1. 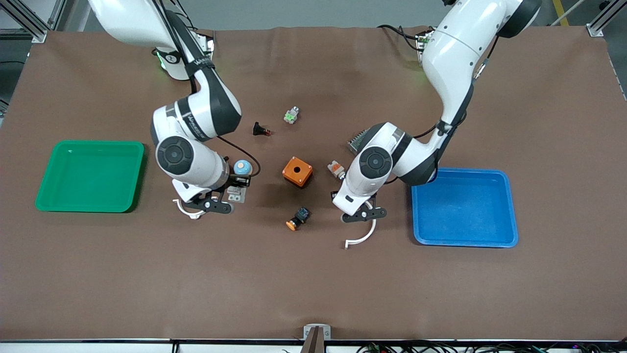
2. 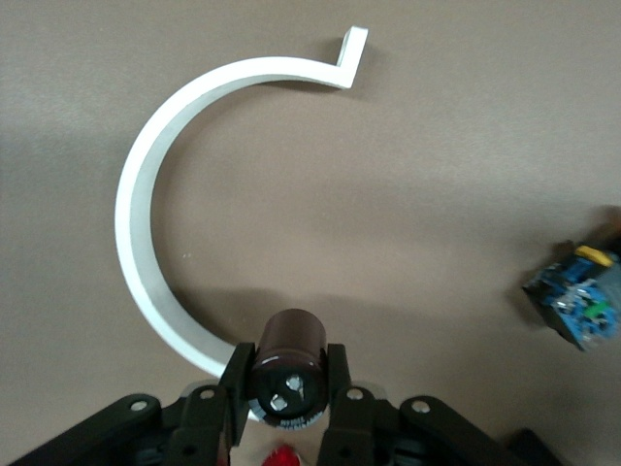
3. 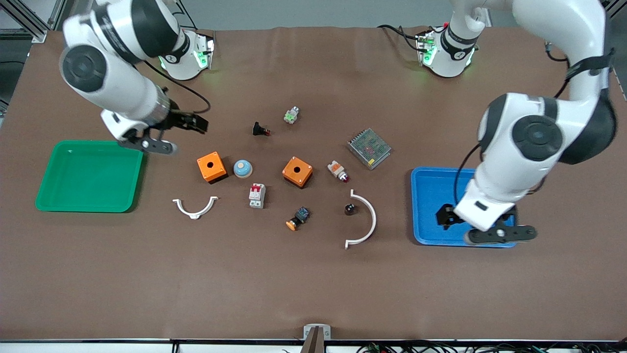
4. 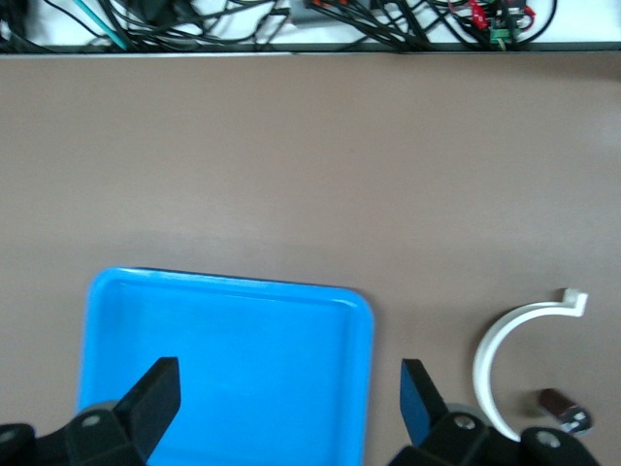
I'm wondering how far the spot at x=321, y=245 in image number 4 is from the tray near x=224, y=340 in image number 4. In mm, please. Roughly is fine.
162 mm
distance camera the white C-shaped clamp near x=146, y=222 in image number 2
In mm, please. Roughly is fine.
186 mm
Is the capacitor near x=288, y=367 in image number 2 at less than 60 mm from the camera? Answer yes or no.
No
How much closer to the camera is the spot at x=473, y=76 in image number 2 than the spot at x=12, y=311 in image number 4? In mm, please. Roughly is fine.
289 mm
